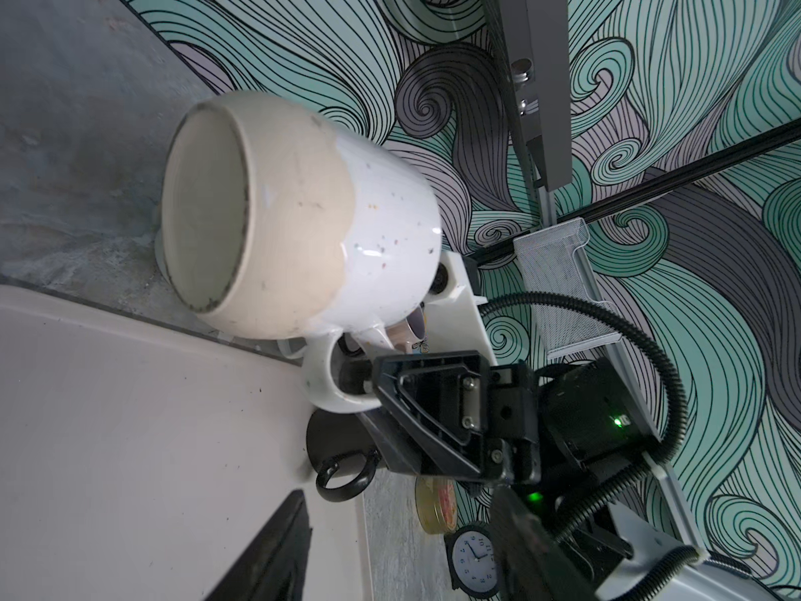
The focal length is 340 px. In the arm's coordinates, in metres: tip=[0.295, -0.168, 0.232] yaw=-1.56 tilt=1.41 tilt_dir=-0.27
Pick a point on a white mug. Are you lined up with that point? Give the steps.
White mug: pixel (303, 230)
Where the gripper would land, going straight down: (15, 584)
Gap right in the picture: about -0.052 m, ignoring height (the point only appears right of the landing spot because of the viewpoint)
Gap up in the picture: about 0.058 m
Picture right, in the arm's axes = (cos(yaw), sin(yaw)) = (cos(-1.56), sin(-1.56)) = (0.011, -1.000)
Picture up, in the arm's axes = (-sin(yaw), cos(yaw)) = (1.000, 0.011)
Move = gap right * picture right + gap up * picture up = -0.052 * (0.011, -1.000) + 0.058 * (1.000, 0.011) = (0.057, 0.053) m
New position = tip + move = (0.295, -0.168) + (0.057, 0.053) = (0.352, -0.115) m
Length of the move = sqrt(0.057^2 + 0.053^2) = 0.078 m
Lined up (within 0.02 m)? 0.078 >= 0.02, so no
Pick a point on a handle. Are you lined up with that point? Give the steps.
Handle: pixel (353, 487)
Where the gripper would land, going straight down: (15, 584)
Gap right in the picture: about 0.190 m
Gap up in the picture: about 0.087 m
Picture right, in the arm's axes = (cos(yaw), sin(yaw)) = (cos(-1.56), sin(-1.56)) = (0.011, -1.000)
Picture up, in the arm's axes = (-sin(yaw), cos(yaw)) = (1.000, 0.011)
Move = gap right * picture right + gap up * picture up = 0.190 * (0.011, -1.000) + 0.087 * (1.000, 0.011) = (0.089, -0.189) m
New position = tip + move = (0.295, -0.168) + (0.089, -0.189) = (0.384, -0.357) m
Length of the move = sqrt(0.089^2 + (-0.189)^2) = 0.209 m
Lined up (within 0.02 m)? 0.209 >= 0.02, so no
